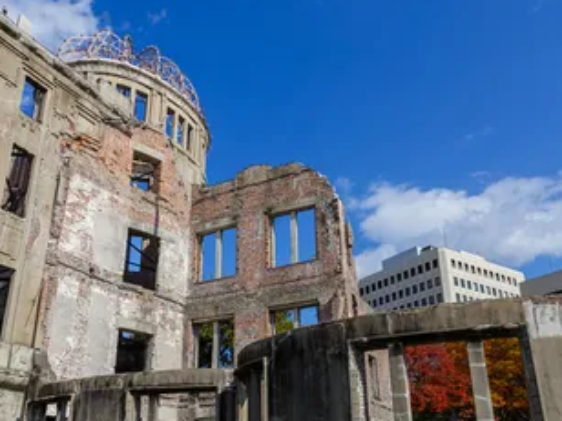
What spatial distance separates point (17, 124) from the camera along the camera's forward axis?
18.7 metres

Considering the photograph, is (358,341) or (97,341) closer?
(358,341)

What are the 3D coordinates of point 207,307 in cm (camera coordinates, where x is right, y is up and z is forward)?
(-340, -446, 2298)

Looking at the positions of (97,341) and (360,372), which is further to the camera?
(97,341)

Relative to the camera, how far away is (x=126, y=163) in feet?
78.5

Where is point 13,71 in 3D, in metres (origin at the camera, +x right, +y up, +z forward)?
(-9.89, 5.03, 19.18)

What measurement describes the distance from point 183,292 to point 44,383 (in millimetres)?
8959

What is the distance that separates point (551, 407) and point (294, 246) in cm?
1424

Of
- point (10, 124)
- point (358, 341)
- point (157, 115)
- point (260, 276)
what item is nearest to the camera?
point (358, 341)

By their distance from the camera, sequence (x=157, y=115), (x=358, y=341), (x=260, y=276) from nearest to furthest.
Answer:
(x=358, y=341) → (x=260, y=276) → (x=157, y=115)

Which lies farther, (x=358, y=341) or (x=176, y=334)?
(x=176, y=334)

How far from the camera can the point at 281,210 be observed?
23.3 meters

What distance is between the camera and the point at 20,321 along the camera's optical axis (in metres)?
16.7

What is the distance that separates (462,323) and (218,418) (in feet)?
23.4

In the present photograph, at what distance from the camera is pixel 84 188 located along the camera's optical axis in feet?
70.1

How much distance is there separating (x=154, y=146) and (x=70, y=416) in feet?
47.8

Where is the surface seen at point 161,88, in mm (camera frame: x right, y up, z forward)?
(-6992, 6945, 30458)

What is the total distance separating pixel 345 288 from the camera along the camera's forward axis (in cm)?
2046

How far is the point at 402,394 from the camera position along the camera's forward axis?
1000 centimetres

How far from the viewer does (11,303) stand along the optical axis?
16.6 metres

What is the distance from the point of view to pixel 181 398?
715 inches

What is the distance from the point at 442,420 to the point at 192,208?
19.5 meters

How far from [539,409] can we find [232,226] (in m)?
17.3
